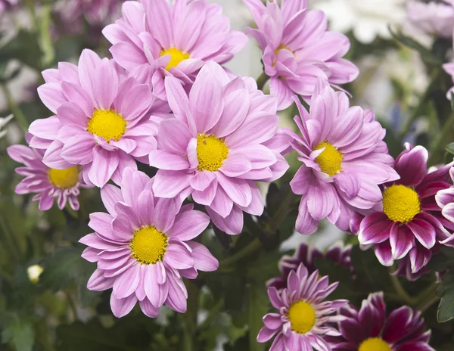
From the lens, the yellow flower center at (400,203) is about 0.35 metres away.
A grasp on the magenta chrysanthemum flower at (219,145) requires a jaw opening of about 0.07 metres.
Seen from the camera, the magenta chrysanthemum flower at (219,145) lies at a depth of 0.35 metres.
